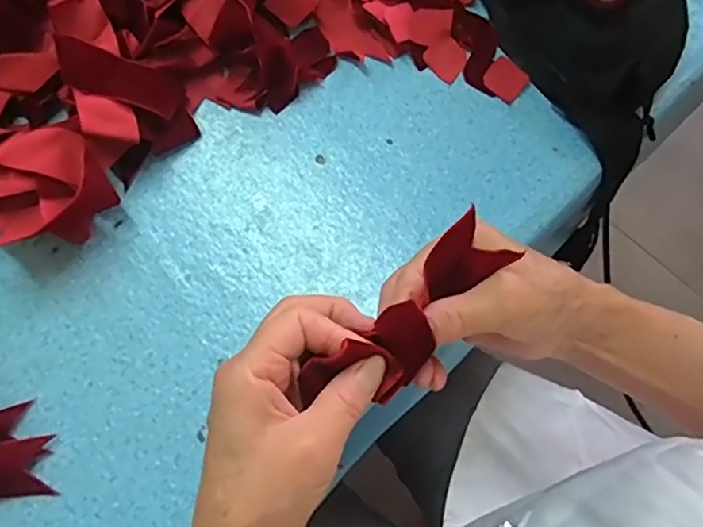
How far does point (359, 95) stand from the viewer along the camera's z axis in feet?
1.690

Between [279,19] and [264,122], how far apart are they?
9.7cm

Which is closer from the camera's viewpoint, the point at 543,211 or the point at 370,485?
the point at 543,211

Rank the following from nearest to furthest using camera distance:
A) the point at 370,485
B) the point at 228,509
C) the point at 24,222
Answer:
the point at 228,509 < the point at 24,222 < the point at 370,485

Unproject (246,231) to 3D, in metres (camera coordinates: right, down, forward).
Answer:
(-0.082, -0.026, 0.477)

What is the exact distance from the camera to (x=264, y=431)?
0.910 ft

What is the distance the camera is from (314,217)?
0.476 m

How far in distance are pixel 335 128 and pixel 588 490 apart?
33.0cm

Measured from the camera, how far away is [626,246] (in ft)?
4.002

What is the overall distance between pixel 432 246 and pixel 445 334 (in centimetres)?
4.9

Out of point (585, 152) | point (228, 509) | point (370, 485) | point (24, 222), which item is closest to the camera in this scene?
point (228, 509)

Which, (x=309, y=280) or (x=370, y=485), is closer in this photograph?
(x=309, y=280)

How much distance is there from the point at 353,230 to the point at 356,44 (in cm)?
17.1

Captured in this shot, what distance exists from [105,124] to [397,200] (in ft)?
0.743

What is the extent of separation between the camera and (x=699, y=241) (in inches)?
47.27

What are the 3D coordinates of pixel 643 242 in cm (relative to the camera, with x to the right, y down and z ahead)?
(59.9, -4.4, 121.1)

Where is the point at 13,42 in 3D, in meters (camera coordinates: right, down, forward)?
(-0.271, -0.179, 0.492)

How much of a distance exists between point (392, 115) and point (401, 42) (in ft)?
0.215

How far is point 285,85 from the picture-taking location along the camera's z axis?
494 mm

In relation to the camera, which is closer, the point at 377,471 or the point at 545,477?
the point at 545,477

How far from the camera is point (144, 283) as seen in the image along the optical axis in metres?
0.469

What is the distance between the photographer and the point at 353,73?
1.706 ft

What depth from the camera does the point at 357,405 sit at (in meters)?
0.297
